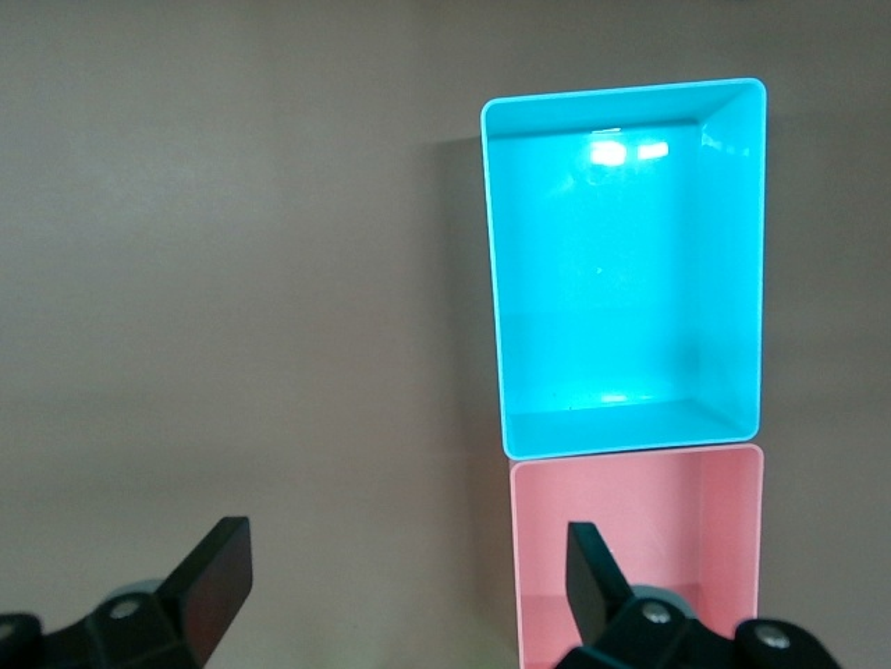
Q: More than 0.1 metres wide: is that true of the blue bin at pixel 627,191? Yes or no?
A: Yes.
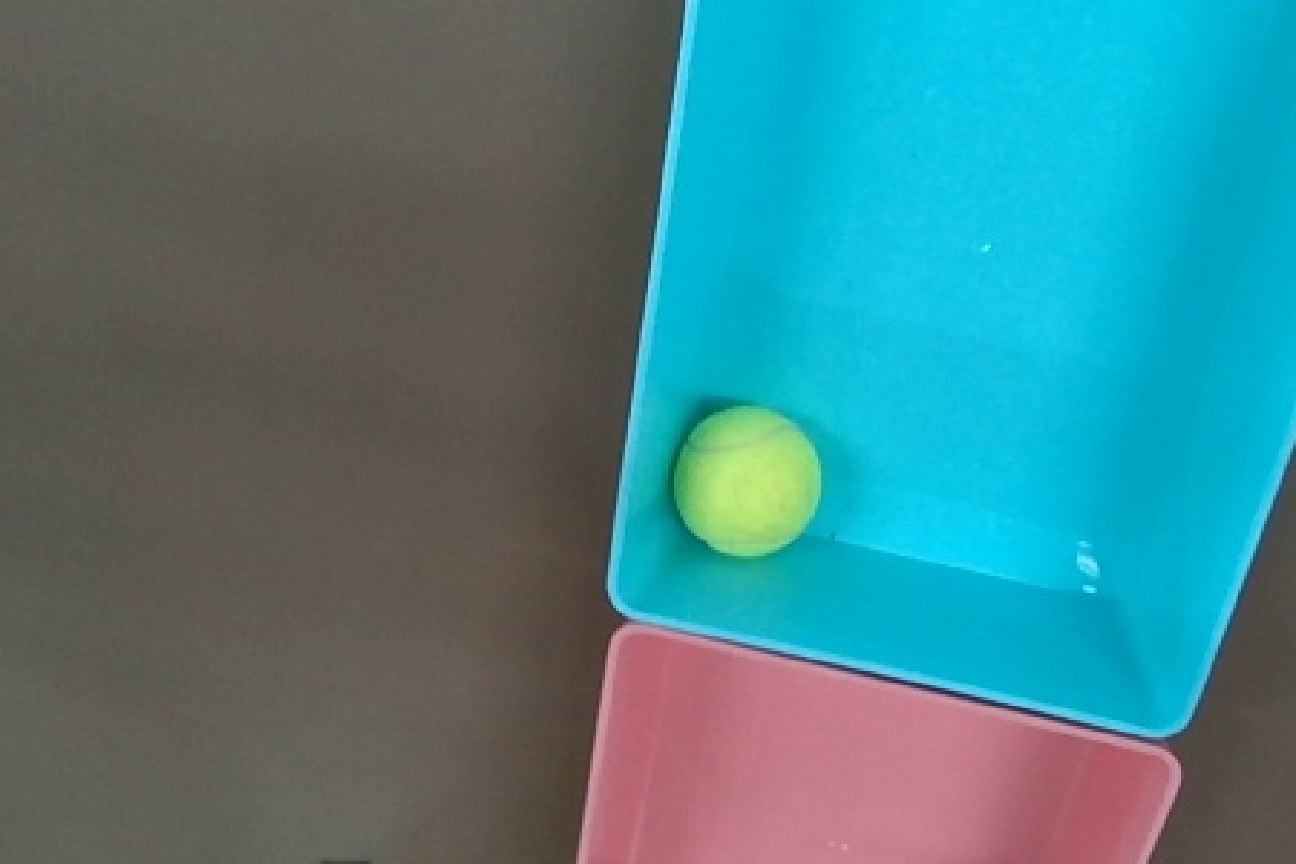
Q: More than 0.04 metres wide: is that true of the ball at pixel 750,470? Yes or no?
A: Yes.
